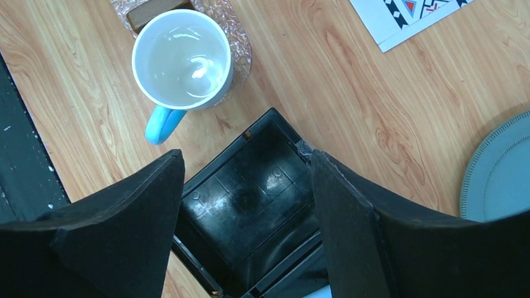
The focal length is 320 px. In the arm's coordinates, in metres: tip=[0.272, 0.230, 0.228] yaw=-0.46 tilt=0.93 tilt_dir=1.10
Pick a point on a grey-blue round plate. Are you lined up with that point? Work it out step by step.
Grey-blue round plate: pixel (512, 175)
Spot straight below the gripper: (242, 147)
Error right in the image ≈ 0.295 m
Error up in the image ≈ -0.036 m
Image right, in the arm's axes = (cos(yaw), sin(yaw)) = (cos(-0.46), sin(-0.46)) = (0.896, -0.444)
Image up, in the arm's axes = (-sin(yaw), cos(yaw)) = (0.444, 0.896)
Move = error right × image right + error up × image up = 0.295 × (0.896, -0.444) + (-0.036) × (0.444, 0.896) = (0.248, -0.163) m
Goal = tip + move = (0.272, 0.230) + (0.248, -0.163) = (0.520, 0.067) m
Distance to move = √(0.248² + (-0.163)²) = 0.297 m
Lined up (within 0.02 m)? 0.297 ≥ 0.02, so no
